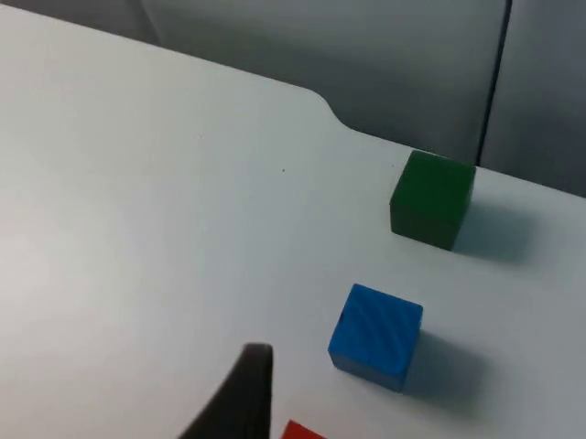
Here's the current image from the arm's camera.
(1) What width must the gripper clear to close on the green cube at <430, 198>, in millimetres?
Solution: 53 millimetres wide.
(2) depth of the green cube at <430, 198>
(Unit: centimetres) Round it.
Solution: 41 centimetres.
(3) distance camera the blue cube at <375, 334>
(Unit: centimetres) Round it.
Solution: Close to 36 centimetres.
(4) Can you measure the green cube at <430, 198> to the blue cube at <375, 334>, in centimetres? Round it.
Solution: Best guess: 11 centimetres.
